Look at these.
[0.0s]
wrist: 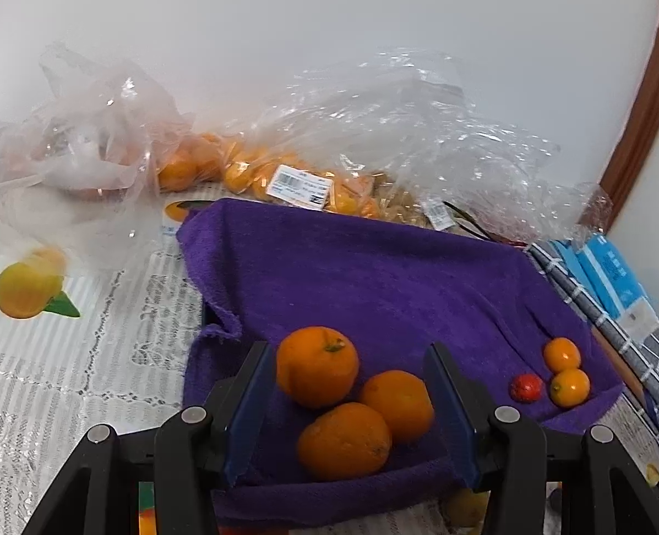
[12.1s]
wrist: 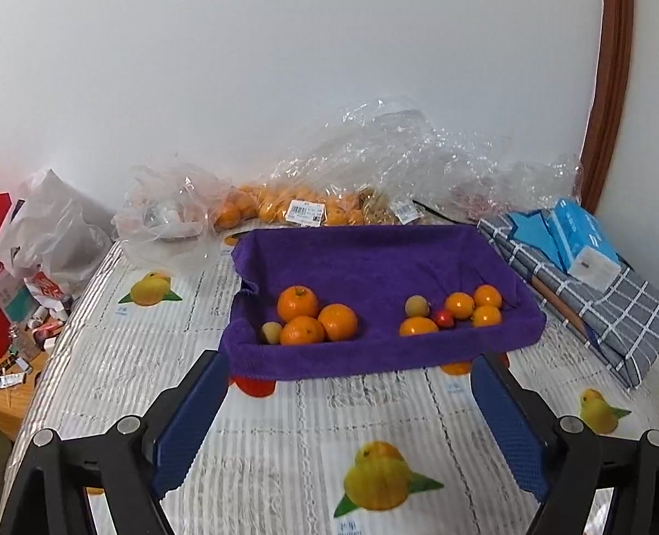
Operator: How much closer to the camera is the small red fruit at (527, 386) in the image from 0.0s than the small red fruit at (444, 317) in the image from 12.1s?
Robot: 14.6 cm.
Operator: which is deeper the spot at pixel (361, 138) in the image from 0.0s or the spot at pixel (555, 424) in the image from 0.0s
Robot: The spot at pixel (361, 138) in the image from 0.0s.
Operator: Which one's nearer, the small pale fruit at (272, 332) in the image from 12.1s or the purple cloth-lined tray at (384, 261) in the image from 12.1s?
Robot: The small pale fruit.
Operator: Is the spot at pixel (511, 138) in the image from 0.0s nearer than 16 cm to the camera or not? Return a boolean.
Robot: False
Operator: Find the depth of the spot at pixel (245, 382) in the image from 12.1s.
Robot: ~29.9 cm.
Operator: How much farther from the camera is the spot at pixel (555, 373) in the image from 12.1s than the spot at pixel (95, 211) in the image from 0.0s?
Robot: 6.7 cm.
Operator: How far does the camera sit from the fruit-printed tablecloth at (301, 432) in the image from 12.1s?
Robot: ~26.2 cm.
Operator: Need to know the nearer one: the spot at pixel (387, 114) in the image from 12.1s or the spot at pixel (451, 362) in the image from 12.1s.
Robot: The spot at pixel (451, 362) in the image from 12.1s.
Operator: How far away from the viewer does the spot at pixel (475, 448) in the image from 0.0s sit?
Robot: ~6.8 cm.
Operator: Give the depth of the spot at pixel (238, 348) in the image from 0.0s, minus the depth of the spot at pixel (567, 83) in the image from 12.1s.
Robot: -34.7 cm.
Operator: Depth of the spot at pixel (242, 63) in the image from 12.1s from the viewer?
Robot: ~47.7 cm.
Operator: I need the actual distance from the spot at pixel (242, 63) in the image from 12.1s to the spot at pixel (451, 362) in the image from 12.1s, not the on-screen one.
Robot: ~53.9 cm.
